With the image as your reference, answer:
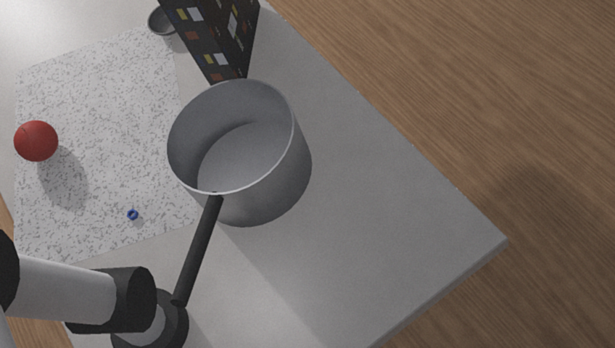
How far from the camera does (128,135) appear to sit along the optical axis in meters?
1.22

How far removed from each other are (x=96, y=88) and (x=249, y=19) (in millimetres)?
319

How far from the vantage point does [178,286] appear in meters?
0.88

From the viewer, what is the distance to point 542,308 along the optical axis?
1.56 meters

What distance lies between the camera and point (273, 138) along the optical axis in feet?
3.69

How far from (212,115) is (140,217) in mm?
203

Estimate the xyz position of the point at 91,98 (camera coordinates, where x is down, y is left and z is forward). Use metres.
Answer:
(-0.139, 0.398, 1.281)

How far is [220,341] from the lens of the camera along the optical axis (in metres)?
0.98

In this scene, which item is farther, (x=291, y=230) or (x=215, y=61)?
(x=215, y=61)

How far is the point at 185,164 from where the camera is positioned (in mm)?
1086

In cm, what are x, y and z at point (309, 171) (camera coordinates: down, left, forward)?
(-0.4, -0.3, 106.8)

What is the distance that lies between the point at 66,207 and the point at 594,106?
130.8 cm

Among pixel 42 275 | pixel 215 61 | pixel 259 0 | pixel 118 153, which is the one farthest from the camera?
pixel 259 0

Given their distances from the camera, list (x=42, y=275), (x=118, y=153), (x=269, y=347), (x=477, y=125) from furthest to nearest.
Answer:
1. (x=477, y=125)
2. (x=118, y=153)
3. (x=269, y=347)
4. (x=42, y=275)

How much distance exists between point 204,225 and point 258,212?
11.2cm

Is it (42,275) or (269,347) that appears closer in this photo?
(42,275)

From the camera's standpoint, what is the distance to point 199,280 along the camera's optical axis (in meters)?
1.04

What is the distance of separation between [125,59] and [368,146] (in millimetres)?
524

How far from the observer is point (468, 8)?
2.03 m

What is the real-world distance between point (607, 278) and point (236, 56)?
3.223 feet

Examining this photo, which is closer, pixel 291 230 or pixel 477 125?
pixel 291 230

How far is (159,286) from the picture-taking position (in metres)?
1.05

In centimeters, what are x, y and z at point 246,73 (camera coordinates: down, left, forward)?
(-17.4, 10.6, 120.5)
